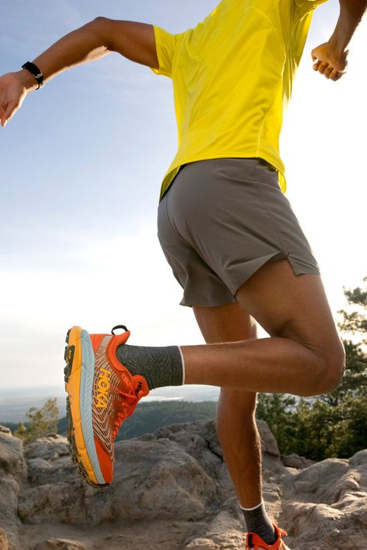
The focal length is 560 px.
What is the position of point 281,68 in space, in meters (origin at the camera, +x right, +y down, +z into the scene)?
(0.36, -0.76, 2.11)

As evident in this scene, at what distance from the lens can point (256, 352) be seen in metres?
1.81

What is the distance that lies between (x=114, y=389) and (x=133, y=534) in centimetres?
259

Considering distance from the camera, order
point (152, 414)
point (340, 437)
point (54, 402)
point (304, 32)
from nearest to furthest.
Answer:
point (304, 32), point (340, 437), point (152, 414), point (54, 402)

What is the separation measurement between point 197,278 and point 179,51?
0.98m

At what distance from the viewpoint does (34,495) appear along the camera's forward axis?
4.58 m

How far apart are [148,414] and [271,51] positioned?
1188 inches

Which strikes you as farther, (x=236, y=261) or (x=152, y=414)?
(x=152, y=414)

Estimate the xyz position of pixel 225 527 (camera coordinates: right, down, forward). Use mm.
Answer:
(269, 1604, 3423)

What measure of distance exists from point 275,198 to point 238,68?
0.51 metres

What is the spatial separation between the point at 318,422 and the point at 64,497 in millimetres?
16941

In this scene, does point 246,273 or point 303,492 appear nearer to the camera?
point 246,273

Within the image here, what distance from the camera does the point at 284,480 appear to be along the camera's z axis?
4.66 meters

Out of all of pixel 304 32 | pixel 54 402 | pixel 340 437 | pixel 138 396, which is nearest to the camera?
pixel 138 396

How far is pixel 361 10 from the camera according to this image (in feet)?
6.73

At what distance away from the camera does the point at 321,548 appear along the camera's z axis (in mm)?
2547

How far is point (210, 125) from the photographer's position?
6.76 feet

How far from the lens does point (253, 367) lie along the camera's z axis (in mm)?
1778

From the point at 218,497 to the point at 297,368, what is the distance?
10.3 ft

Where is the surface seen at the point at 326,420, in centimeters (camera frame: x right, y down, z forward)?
(525, 534, 2000)

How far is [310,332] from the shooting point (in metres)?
1.85

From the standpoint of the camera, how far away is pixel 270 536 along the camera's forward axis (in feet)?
7.62

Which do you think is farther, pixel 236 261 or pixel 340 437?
pixel 340 437
